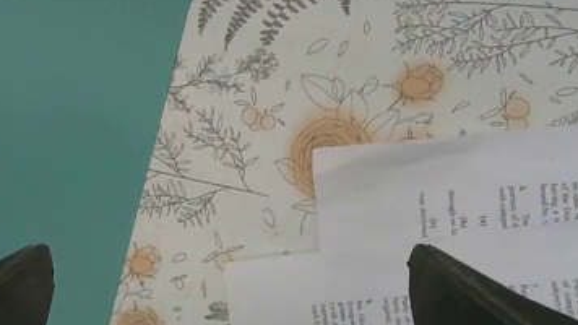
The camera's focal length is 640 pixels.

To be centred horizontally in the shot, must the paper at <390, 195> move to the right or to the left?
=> left
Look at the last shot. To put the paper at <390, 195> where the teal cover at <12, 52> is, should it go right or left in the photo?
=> left
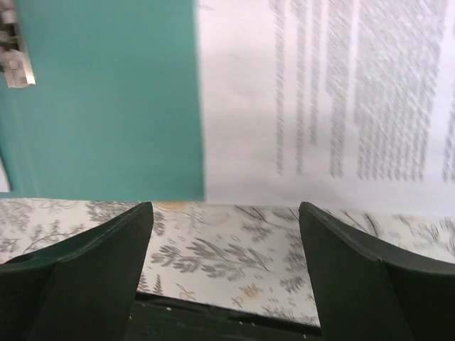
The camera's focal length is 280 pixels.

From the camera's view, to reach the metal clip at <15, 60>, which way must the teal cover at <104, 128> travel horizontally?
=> left
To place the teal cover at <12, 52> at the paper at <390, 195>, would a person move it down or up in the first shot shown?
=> down
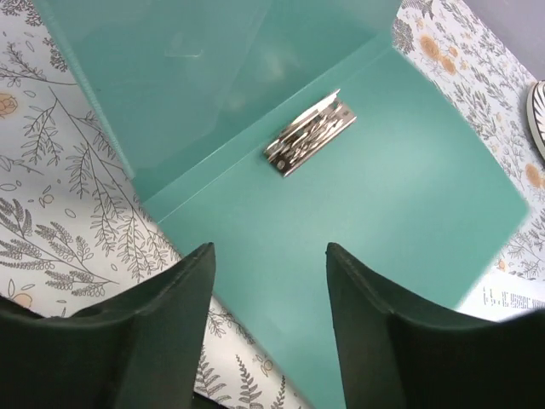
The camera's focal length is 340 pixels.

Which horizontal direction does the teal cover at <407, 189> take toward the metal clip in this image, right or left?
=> left
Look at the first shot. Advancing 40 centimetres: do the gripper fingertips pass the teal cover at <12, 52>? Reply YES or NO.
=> YES
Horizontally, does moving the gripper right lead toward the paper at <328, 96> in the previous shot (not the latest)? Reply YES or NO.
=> YES
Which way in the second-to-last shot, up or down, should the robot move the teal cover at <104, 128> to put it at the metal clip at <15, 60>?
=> up
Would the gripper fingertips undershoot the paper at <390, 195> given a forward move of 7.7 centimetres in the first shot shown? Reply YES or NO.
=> YES
